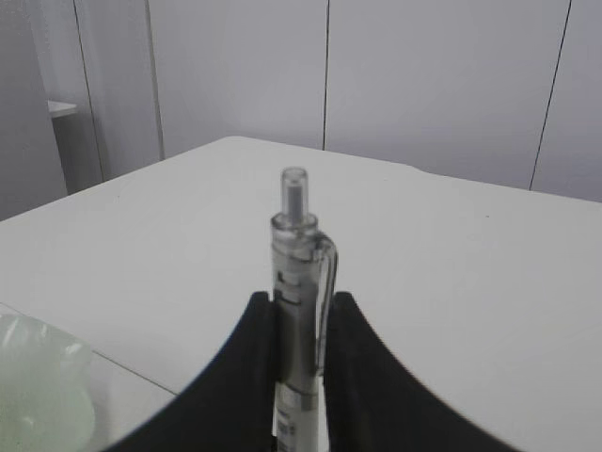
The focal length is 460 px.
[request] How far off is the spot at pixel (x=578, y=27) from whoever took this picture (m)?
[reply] 0.734
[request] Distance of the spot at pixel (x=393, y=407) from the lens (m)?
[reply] 0.069
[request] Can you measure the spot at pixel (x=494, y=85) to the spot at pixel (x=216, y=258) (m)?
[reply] 0.584
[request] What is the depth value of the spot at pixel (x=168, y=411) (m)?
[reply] 0.069
